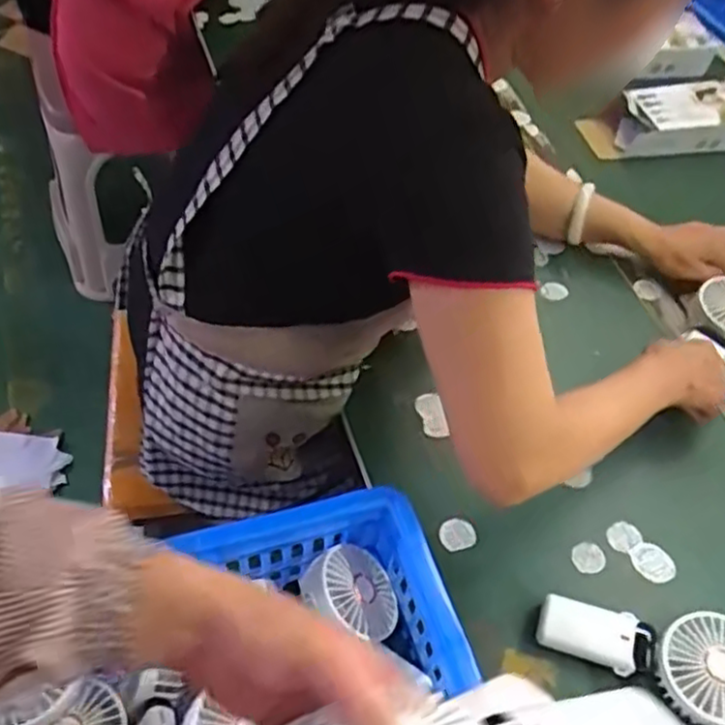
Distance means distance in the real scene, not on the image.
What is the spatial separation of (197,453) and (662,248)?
22.85 inches

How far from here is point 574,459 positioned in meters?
0.573

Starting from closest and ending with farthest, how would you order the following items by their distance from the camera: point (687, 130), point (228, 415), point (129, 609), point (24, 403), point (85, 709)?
point (129, 609), point (85, 709), point (228, 415), point (687, 130), point (24, 403)

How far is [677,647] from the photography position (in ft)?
1.860

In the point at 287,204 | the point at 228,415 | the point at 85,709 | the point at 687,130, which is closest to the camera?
the point at 85,709

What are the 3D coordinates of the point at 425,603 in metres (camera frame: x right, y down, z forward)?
(0.053, 0.205, 0.573)

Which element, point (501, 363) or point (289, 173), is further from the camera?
point (289, 173)

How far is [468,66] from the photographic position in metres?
0.516

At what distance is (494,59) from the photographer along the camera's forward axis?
0.535m

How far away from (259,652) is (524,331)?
0.311 meters

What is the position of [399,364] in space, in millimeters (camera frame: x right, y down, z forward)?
(40, 3, 748)

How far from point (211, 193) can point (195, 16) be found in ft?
2.319

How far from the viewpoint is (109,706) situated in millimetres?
523

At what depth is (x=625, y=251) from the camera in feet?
2.780

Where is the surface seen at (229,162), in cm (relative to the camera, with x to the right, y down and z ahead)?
(-11.1, -16.6, 57.3)

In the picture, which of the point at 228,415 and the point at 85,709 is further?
the point at 228,415

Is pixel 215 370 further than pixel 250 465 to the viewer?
No

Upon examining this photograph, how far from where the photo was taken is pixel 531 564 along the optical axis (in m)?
0.641

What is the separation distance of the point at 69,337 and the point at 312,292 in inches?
40.56

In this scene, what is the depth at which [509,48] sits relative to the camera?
53.2 cm

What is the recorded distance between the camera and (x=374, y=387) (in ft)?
2.431

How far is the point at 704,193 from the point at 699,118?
11.7cm

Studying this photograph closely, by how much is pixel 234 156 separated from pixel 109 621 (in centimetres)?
38.7
